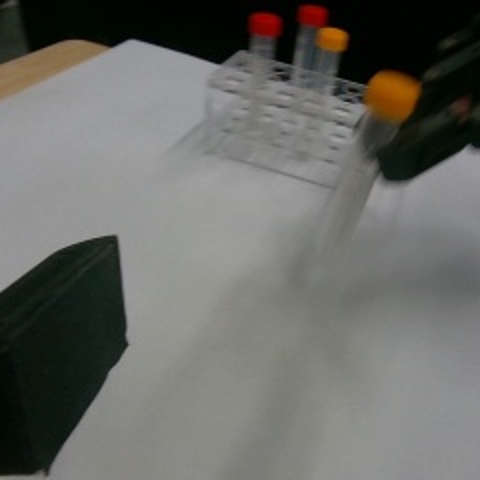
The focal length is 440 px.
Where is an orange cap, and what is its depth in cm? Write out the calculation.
Pixel: (393, 93)
Edge pixels: (368, 83), (413, 106)
Apparent span = sqrt((413 - 368)^2 + (106 - 83)^2) = 51 px
Real span ≈ 2.1 cm
Depth = focal length * real span / apparent span = 440 * 2.1 / 51 = 18.1 cm
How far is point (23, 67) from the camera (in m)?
0.53
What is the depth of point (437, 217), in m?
0.39
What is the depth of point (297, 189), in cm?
38.6
